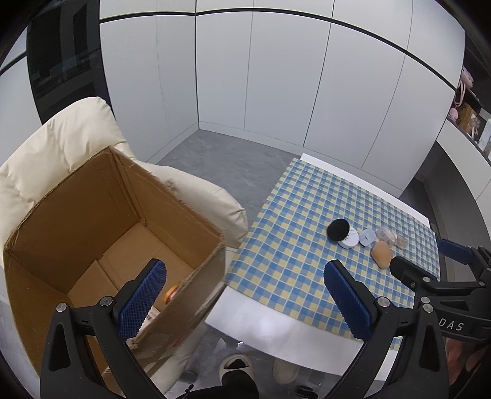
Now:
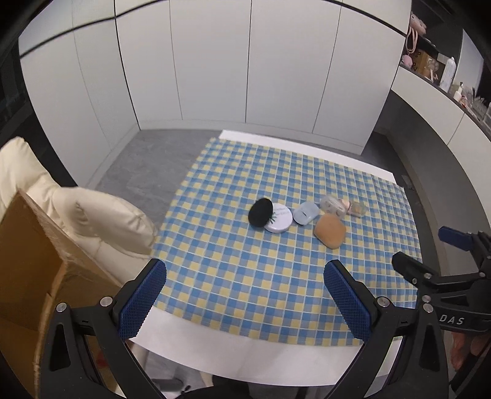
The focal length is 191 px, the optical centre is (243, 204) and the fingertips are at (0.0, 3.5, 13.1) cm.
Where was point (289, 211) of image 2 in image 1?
[357, 233]
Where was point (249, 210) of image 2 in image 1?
[328, 226]
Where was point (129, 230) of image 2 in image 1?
[227, 220]
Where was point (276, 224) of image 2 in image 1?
[348, 241]
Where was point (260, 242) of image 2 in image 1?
[334, 253]
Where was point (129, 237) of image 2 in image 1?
[224, 226]
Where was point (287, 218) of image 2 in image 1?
[355, 238]
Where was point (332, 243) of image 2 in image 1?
[383, 264]
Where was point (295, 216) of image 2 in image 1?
[360, 238]
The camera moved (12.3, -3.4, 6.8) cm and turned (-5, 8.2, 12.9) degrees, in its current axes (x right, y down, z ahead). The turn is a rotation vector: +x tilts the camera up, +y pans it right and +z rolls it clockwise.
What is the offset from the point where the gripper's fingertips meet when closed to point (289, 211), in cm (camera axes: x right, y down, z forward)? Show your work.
Match in image 1: (357, 233)
Lens distortion: too large to triangulate
Estimated depth: about 34.0 cm
Right of the camera: about 8.5 cm
Down from the camera: about 1.3 cm
Offset = (right, down, depth) - fingertips = (8.5, 1.3, 34.0) - (0.0, 3.5, 13.1) = (8.5, -2.2, 20.9) cm
Is that point where the fingertips would close? no
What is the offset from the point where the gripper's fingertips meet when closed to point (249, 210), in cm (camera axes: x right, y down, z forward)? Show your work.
Match in image 1: (328, 226)
Lens distortion: too large to triangulate
Estimated depth: about 34.1 cm
Right of the camera: about 1.2 cm
Down from the camera: about 1.2 cm
Offset = (right, down, depth) - fingertips = (1.2, 1.2, 34.1) - (0.0, 3.5, 13.1) = (1.2, -2.3, 21.0) cm
Is that point where the fingertips would close? no
